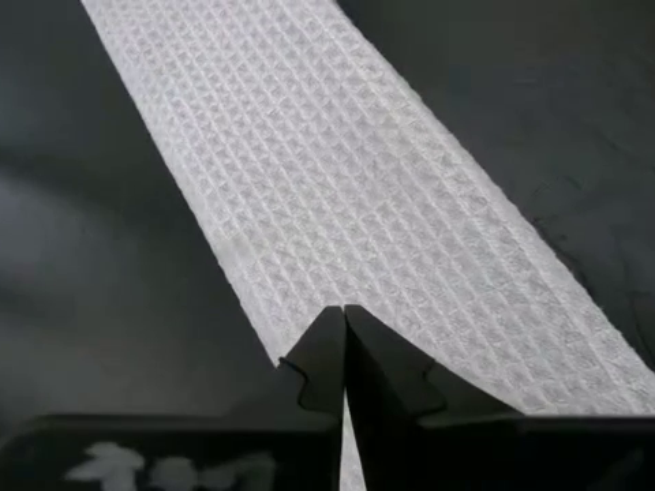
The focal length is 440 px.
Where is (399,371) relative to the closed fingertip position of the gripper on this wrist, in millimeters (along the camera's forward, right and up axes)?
(-39, 8, -1)

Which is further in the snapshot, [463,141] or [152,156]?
[152,156]

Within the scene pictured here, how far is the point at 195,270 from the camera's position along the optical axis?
0.642 feet

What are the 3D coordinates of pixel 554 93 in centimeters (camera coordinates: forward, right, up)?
(14.4, 7.1, 4.8)

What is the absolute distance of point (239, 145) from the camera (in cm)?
18.4

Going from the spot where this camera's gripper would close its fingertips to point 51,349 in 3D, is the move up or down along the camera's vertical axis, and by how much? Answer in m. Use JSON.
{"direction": "down", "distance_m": 0.038}

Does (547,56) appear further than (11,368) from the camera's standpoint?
No

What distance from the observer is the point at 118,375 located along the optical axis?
0.21m

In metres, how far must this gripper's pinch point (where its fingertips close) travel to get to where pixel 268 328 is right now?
0.07

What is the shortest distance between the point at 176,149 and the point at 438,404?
17.3cm

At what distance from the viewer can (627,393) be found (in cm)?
12.4

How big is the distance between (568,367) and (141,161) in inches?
7.81

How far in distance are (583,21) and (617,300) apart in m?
0.09

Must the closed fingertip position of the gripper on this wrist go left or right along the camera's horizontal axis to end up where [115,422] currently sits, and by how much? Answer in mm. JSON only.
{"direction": "left", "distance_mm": 20}

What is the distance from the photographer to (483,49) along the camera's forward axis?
6.06 inches

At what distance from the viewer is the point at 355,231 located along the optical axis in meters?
0.16

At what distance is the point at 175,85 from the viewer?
0.20 meters

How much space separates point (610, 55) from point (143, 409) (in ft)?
0.74

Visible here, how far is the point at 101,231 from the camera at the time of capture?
223mm

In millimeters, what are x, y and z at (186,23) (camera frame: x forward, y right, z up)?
(204, -67, 104)

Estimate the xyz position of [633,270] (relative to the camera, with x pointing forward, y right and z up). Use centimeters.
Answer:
(13.2, 8.7, -0.7)

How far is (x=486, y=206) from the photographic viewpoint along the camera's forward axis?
0.14 meters

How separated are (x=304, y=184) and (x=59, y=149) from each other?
165mm

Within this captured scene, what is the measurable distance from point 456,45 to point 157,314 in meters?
0.17

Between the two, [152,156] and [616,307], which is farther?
[152,156]
